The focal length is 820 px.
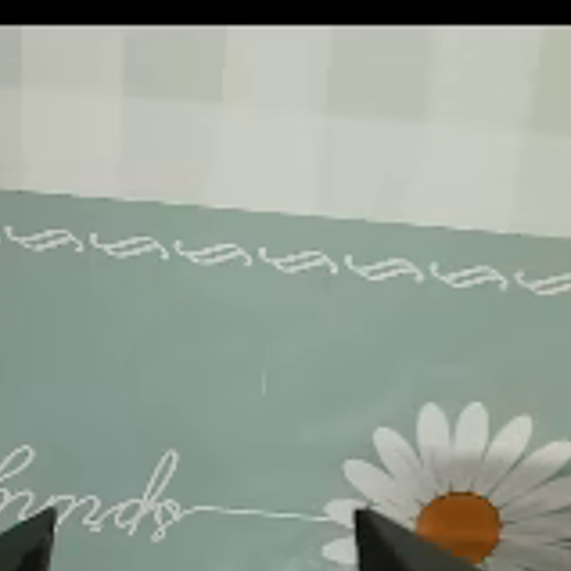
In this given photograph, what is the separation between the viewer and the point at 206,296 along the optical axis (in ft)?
1.149

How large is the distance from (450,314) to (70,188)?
0.551 feet

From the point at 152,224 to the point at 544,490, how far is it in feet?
0.686

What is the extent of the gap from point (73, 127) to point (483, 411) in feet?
0.693

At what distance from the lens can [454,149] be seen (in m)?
0.346

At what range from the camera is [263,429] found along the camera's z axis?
36.2cm

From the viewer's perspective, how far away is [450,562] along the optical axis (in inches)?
6.25

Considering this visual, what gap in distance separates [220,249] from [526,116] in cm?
13.1

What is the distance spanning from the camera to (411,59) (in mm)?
339

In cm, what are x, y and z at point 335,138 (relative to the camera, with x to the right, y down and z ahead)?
(2.0, -5.9, 34.2)

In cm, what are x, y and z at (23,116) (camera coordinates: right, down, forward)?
(-10.6, -6.8, 33.2)

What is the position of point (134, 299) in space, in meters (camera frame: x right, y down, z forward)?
(-0.064, 0.006, 0.348)

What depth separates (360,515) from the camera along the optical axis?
191mm

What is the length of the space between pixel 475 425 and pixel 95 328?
172mm

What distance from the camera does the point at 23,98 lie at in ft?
1.085

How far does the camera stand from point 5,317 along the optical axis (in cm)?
34.6

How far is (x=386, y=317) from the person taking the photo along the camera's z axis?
357 millimetres

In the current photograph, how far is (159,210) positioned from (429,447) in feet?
0.516
